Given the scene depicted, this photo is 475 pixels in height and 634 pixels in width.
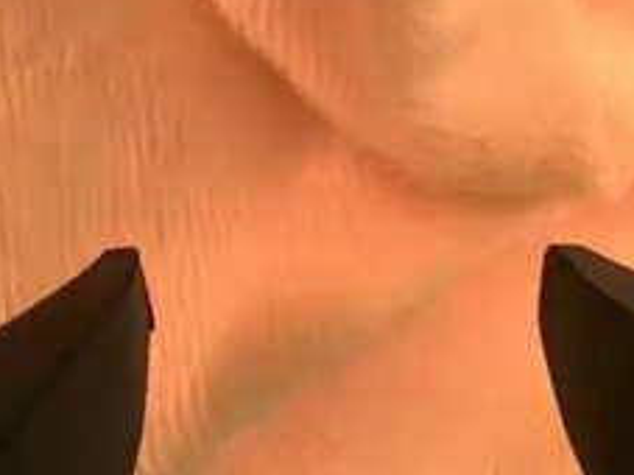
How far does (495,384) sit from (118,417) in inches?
2.70

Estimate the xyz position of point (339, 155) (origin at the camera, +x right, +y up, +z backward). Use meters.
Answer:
(0.003, 0.012, -0.128)

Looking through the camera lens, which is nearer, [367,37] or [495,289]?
[367,37]

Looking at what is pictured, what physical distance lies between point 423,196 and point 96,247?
0.05m

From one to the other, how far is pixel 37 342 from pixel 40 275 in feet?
0.14

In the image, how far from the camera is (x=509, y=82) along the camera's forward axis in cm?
11.9

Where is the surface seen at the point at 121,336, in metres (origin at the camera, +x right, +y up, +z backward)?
(-0.019, -0.010, -0.090)

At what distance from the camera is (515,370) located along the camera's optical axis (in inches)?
5.62

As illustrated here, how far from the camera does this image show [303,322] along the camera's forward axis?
0.13 m

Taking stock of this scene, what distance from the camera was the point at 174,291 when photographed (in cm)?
12.4

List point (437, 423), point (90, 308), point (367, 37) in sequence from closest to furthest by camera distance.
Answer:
point (90, 308)
point (367, 37)
point (437, 423)

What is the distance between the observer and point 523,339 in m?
0.14

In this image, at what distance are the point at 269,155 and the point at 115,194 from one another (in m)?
0.02

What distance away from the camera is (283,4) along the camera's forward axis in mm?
112

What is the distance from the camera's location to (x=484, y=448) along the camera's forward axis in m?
0.14

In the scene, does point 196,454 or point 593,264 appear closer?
point 593,264

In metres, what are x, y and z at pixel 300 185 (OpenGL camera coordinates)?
(-0.003, 0.007, -0.128)

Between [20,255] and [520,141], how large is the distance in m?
0.07

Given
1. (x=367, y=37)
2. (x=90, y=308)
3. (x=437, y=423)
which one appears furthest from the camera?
(x=437, y=423)

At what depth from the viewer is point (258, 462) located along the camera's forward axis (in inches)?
5.15

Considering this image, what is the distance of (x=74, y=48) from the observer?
120 mm
